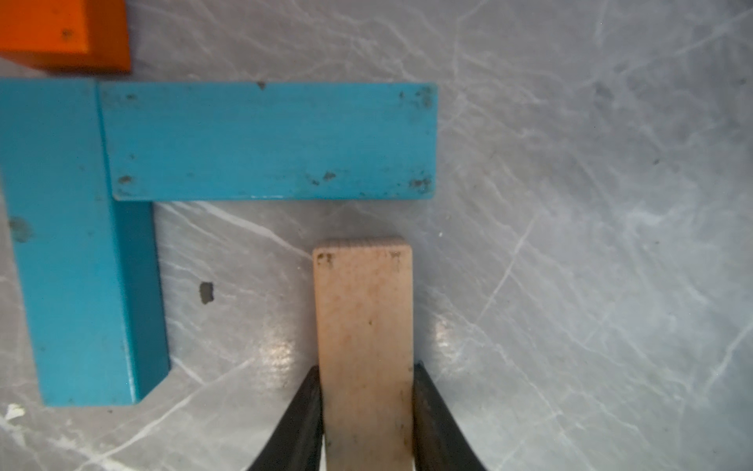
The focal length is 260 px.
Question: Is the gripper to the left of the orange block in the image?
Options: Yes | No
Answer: No

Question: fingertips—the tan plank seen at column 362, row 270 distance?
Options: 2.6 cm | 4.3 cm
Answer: 4.3 cm

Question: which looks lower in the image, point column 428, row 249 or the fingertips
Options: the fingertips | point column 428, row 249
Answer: the fingertips

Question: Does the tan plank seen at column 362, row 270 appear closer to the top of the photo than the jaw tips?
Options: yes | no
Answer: yes

